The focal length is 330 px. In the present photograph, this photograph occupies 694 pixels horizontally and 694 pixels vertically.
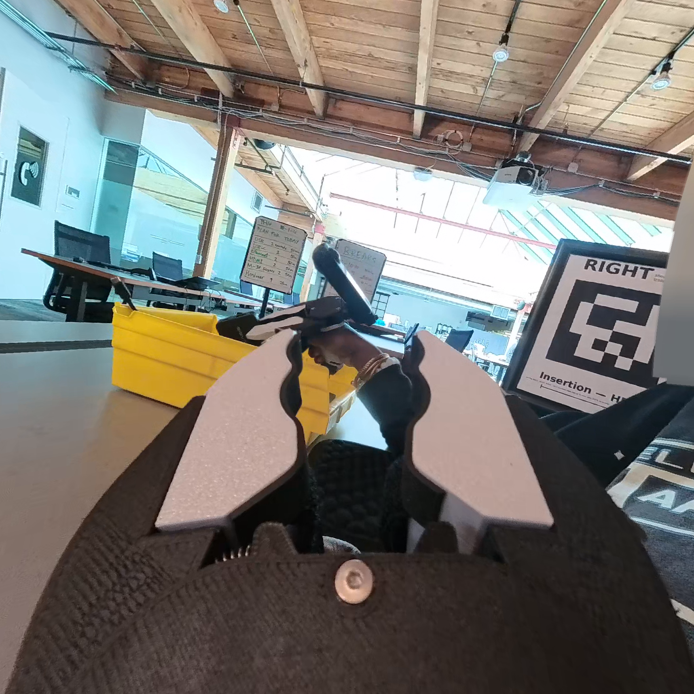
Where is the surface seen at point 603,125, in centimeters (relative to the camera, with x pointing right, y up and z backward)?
(264.3, 225.9, -336.5)

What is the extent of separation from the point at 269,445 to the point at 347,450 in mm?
297

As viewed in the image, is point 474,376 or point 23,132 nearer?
point 474,376

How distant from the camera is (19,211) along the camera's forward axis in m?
4.04

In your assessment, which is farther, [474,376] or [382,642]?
[474,376]

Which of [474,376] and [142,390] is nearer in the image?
[474,376]

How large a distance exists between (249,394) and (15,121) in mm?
5688

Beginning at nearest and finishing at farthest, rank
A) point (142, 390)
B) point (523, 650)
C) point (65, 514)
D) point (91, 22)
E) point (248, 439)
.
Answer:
point (523, 650) < point (248, 439) < point (65, 514) < point (142, 390) < point (91, 22)

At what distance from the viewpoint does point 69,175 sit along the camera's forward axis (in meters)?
4.58

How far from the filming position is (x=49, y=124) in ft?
13.69

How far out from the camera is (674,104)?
2.90m

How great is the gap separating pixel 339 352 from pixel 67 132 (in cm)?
600.5

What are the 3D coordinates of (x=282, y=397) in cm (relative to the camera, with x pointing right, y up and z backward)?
(-1.8, -1.5, -9.1)

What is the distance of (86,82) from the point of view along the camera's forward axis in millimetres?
4501

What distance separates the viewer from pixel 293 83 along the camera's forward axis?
3423mm

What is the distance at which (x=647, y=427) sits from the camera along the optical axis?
27.3 cm

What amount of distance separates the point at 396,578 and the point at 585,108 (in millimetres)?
4616

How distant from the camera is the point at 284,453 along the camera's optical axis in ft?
0.24

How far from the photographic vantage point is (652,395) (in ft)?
0.94

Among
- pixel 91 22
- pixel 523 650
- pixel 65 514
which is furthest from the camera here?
pixel 91 22

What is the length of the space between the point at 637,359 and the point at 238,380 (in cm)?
62.9

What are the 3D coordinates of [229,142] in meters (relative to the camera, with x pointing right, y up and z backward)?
(-1.579, 2.719, -4.543)

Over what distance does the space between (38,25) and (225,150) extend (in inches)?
82.70
